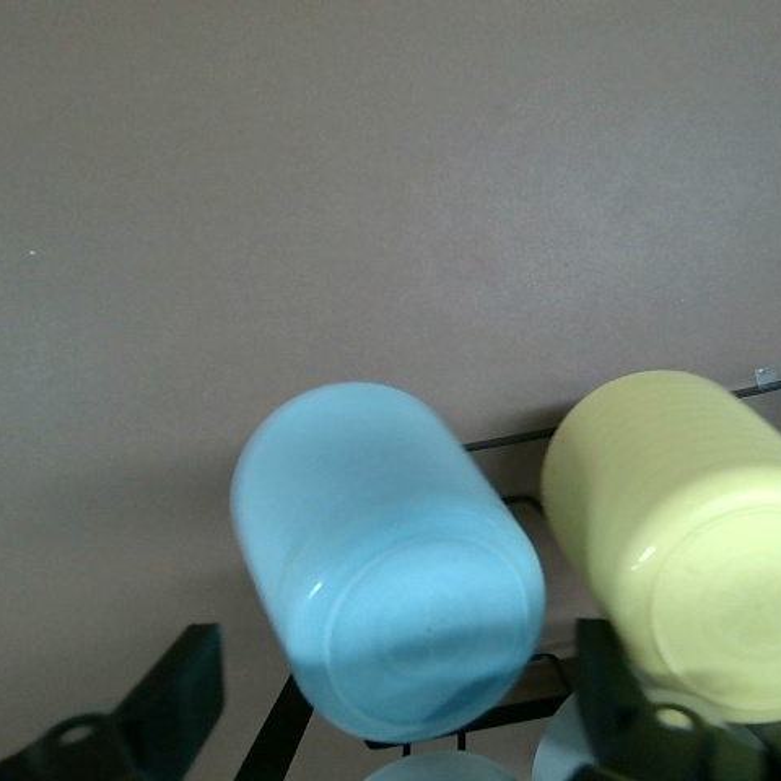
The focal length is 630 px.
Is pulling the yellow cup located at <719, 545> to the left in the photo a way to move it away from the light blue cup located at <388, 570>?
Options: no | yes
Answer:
no
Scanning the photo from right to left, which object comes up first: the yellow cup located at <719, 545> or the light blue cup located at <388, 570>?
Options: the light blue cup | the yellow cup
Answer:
the yellow cup
